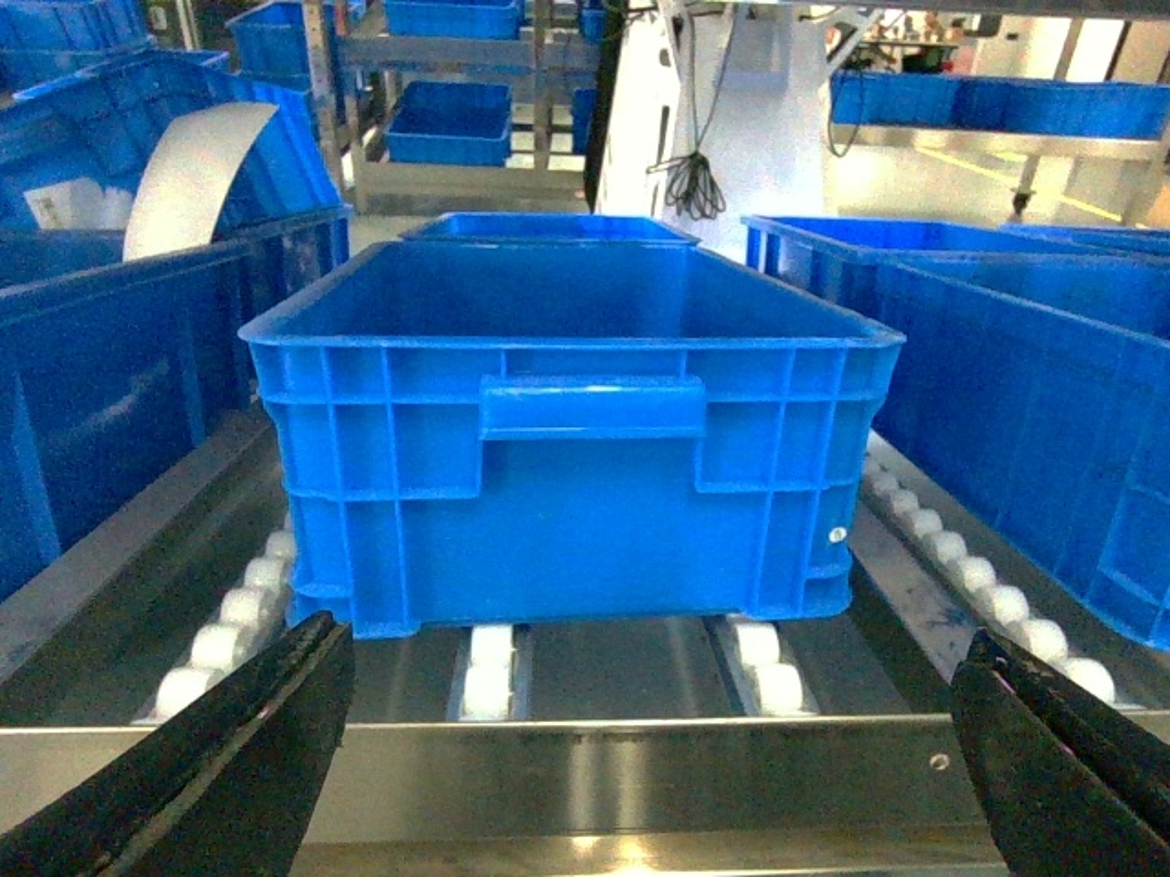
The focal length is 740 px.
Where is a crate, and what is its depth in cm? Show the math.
Position in the image: (585, 474)
Edges: (277, 434), (880, 406)
Size in pixels = √((880 − 277)² + (434 − 406)²) = 604 px
Physical size ≈ 29.3 cm
Depth = focal length × physical size / size in pixels = 740 × 29.3 / 604 = 35.9 cm
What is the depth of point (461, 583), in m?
0.383
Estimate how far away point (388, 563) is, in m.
0.370
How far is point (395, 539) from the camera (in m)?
0.365
